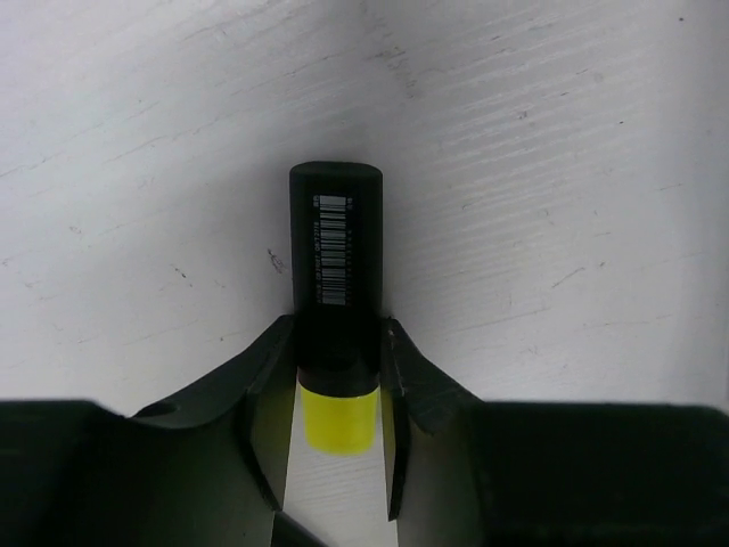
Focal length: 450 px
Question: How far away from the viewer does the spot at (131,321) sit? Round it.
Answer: Roughly 15 centimeters

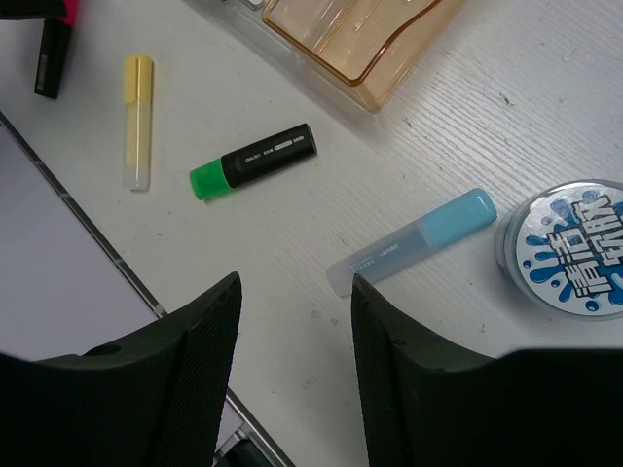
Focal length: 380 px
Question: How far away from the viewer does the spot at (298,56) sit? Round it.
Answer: Roughly 29 centimeters

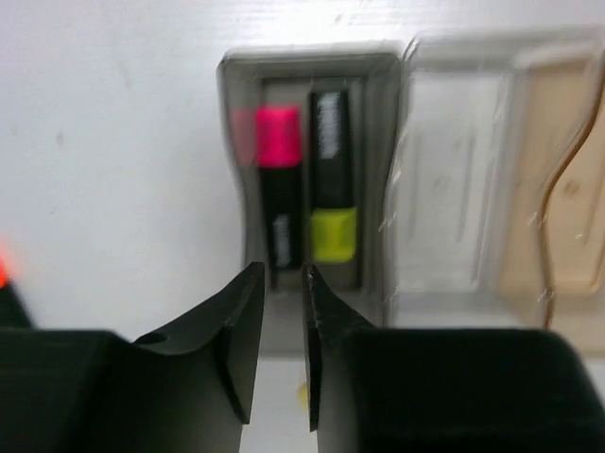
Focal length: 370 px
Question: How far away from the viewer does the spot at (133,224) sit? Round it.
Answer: Roughly 26 centimeters

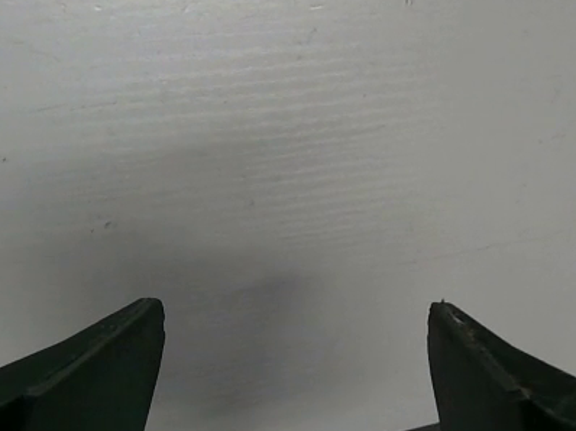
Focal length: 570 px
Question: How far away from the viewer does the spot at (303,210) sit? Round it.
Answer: Roughly 23 centimeters

